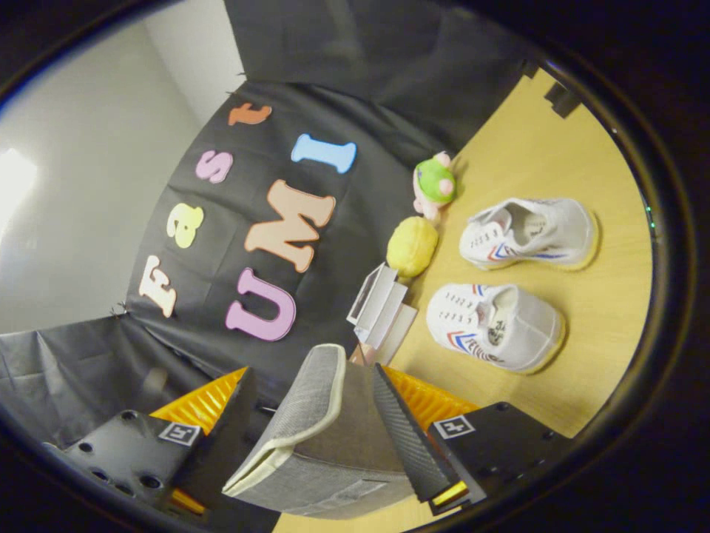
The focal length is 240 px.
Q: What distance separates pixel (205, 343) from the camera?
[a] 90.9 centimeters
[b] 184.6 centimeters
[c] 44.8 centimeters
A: a
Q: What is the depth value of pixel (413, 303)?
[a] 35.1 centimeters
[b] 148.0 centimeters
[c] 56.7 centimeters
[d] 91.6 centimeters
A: c
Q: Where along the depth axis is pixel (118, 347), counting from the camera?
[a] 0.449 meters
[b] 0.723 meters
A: b
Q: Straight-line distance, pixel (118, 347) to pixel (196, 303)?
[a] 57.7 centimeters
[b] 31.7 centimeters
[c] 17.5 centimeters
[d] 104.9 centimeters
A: a
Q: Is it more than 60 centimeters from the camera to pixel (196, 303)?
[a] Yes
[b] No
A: a
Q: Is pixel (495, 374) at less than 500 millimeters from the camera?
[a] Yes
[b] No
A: a
